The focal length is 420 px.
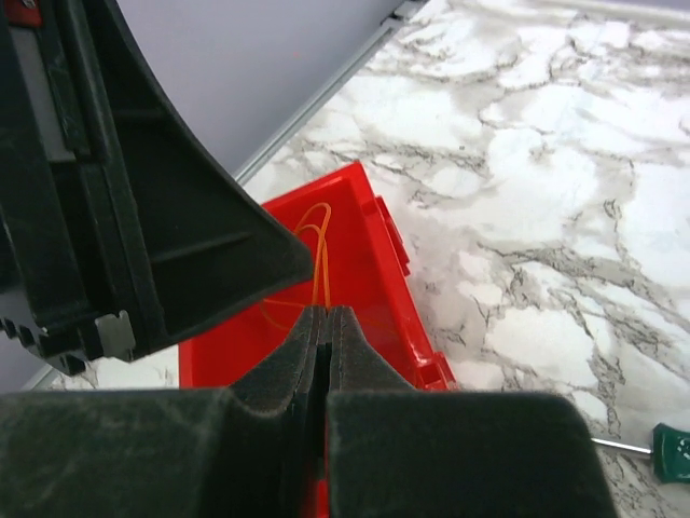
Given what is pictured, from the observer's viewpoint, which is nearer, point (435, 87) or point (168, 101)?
point (168, 101)

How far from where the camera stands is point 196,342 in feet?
0.713

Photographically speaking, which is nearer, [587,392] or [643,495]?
[643,495]

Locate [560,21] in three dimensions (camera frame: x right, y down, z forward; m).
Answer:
(0.173, -0.196, 0.342)

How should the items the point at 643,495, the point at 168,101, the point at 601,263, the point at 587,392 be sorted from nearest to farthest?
the point at 168,101
the point at 643,495
the point at 587,392
the point at 601,263

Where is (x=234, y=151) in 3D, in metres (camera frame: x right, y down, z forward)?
(-0.112, -0.109, 0.419)

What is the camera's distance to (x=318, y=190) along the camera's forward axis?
9.15 inches

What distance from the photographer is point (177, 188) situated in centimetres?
12.6

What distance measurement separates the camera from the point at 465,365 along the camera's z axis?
241 millimetres

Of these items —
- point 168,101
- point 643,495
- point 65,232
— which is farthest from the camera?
point 643,495

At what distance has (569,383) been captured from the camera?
0.219 metres

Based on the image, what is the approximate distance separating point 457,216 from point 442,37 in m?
0.195

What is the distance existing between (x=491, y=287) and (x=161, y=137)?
0.662 feet

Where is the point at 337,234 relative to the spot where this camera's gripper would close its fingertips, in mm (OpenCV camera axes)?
(0, -36, 113)

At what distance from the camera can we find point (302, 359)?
0.094m

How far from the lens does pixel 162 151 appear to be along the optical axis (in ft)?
0.402

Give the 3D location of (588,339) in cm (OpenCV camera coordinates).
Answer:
(12.9, 4.2, 22.6)

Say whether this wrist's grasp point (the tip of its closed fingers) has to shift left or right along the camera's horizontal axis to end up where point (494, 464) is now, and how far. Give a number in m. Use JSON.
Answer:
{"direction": "right", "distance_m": 0.017}

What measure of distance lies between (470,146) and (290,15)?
8.58 inches

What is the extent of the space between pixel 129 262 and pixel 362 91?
32.2 centimetres

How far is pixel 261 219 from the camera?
0.152m

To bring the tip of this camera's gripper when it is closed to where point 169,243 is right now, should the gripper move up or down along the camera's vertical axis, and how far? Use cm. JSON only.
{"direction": "up", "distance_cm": 2.5}

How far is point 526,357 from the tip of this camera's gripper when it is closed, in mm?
137

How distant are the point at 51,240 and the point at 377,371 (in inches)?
2.92

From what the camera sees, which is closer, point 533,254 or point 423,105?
point 533,254

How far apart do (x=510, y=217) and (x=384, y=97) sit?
163 mm

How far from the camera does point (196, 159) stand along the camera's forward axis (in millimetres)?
128
